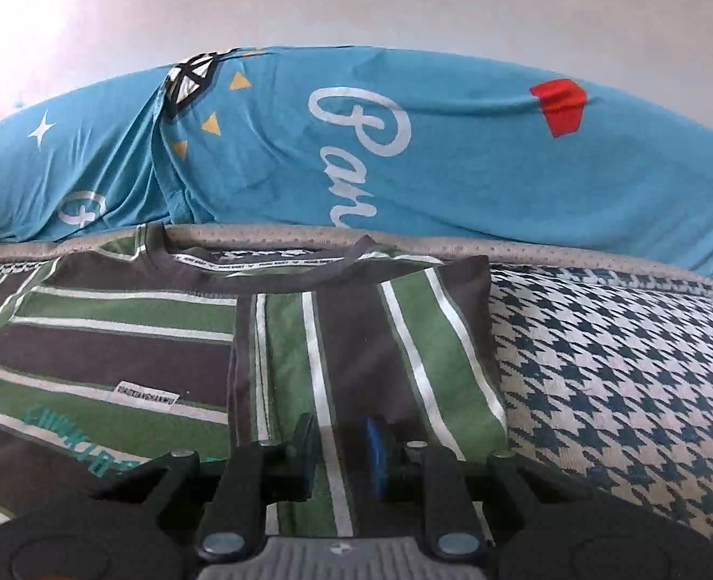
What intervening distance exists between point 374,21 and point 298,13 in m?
0.080

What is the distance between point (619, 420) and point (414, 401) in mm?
111

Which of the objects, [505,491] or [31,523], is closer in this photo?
[31,523]

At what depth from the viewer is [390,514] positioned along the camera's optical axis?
5.02 inches

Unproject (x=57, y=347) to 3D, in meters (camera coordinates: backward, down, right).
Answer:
(-0.199, 0.031, -0.188)

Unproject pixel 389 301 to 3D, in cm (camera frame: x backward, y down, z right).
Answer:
(-23.3, 0.6, 1.9)

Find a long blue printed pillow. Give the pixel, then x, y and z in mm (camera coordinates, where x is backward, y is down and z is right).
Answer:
(443, 146), at (-304, -116, 70)

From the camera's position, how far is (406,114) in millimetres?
301

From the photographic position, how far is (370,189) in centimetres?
31.7

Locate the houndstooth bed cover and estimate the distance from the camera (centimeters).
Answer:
(631, 388), 18.2 centimeters

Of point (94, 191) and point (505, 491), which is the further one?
point (94, 191)

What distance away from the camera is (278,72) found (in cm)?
30.6

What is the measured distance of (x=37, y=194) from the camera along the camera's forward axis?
0.341 metres

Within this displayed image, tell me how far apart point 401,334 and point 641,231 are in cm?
27.6

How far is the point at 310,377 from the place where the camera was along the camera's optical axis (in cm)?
18.7

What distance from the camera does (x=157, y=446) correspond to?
0.502ft

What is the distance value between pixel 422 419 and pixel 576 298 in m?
0.170

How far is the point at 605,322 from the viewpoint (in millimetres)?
235

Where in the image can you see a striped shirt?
(363, 334)

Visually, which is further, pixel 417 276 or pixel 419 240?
pixel 419 240
